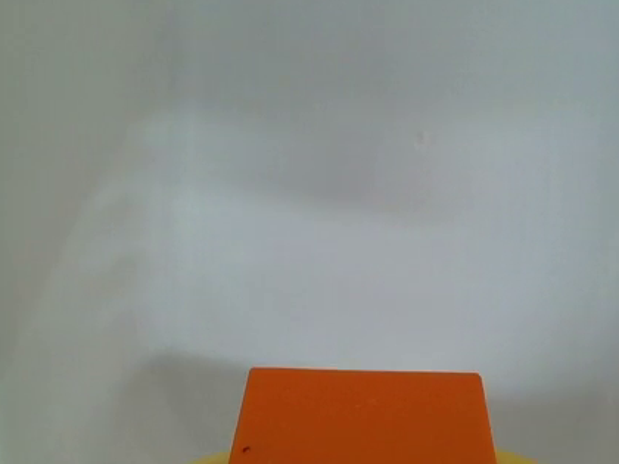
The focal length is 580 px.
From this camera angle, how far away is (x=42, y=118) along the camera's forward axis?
11.3 centimetres

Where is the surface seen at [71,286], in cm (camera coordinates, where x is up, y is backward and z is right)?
(-1.2, -13.0, -5.2)

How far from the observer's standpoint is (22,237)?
0.11 metres

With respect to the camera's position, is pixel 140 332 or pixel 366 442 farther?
pixel 140 332

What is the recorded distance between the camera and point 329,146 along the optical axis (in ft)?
0.50

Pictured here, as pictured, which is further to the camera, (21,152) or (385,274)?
(385,274)

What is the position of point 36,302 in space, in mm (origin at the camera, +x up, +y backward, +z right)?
(-14, -118, -54)

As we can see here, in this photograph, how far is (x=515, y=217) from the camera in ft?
0.50

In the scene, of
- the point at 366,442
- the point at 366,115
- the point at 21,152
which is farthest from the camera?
the point at 366,115

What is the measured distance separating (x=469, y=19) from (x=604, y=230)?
0.215 feet

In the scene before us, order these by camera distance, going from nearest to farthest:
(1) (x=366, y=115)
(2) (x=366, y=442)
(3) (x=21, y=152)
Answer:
1. (2) (x=366, y=442)
2. (3) (x=21, y=152)
3. (1) (x=366, y=115)

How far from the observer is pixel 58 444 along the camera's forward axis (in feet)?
0.42

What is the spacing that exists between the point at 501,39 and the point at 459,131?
0.02 metres

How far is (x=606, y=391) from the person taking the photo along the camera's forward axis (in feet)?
0.51

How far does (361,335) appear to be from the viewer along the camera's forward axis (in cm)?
16.2

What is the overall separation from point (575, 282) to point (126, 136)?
0.12 metres

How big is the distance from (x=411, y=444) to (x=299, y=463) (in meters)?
0.01

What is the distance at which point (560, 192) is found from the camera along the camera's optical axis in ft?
0.49

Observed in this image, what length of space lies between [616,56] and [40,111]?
131mm

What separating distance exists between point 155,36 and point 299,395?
0.344ft

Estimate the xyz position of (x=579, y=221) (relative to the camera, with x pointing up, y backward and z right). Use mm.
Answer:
(3, -150, 72)

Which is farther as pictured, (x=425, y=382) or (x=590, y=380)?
(x=590, y=380)

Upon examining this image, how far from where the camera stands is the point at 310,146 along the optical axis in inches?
5.97
